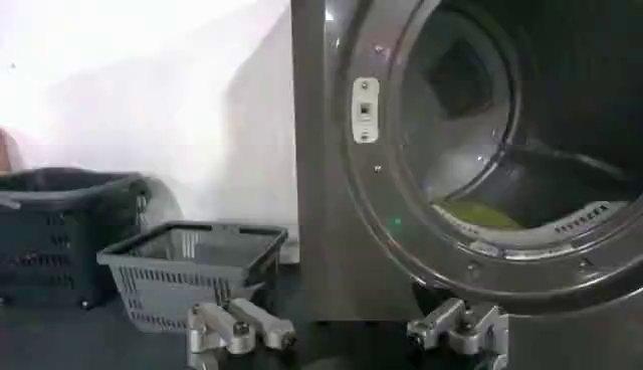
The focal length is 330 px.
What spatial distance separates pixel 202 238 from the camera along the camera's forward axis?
0.59m

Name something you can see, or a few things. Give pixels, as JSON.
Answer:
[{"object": "clothes", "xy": [482, 213]}]
